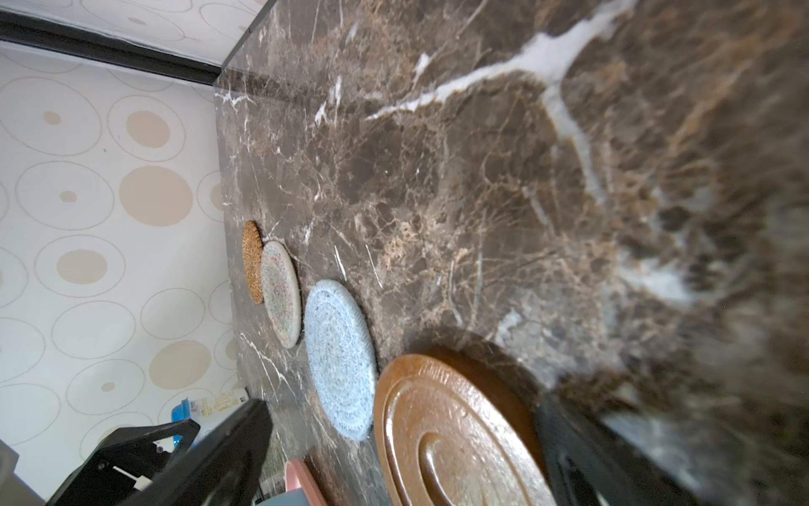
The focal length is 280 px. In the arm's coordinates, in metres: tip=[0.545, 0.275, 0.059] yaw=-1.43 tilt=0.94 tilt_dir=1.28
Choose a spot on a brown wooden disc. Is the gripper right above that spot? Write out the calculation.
Brown wooden disc: pixel (453, 429)
Where the gripper would land: (456, 381)
Offset right in the image ≈ -0.002 m
Offset up in the image ≈ -0.021 m
Image right, in the arm's axes = (cos(yaw), sin(yaw)) = (cos(-1.43), sin(-1.43)) = (0.140, -0.990)
Image up, in the arm's axes = (-sin(yaw), cos(yaw)) = (0.990, 0.140)
Move = offset right × image right + offset up × image up = -0.002 × (0.140, -0.990) + (-0.021) × (0.990, 0.140) = (-0.021, -0.001) m
New position = tip + move = (0.545, 0.275) + (-0.021, -0.001) = (0.524, 0.274) m
Length of the move = √((-0.021)² + (-0.001)²) = 0.021 m
Lined up (within 0.02 m)? 0.021 ≥ 0.02, so no
